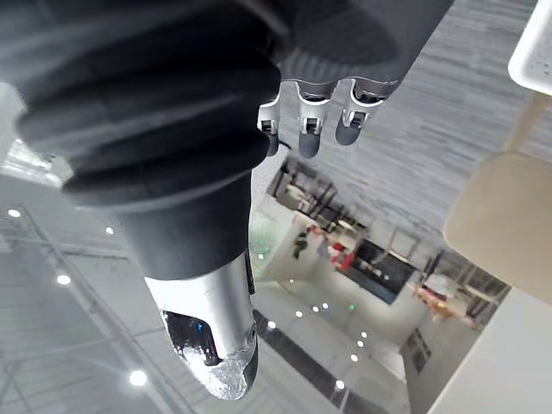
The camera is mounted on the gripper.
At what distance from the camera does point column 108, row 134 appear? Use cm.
4.9 centimeters.

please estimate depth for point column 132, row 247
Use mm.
71 millimeters.

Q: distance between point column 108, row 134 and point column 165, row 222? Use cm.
2.3 centimeters.

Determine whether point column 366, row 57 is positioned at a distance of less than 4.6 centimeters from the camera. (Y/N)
N.

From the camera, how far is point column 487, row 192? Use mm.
474 millimeters.

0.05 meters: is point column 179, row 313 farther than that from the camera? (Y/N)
Y.

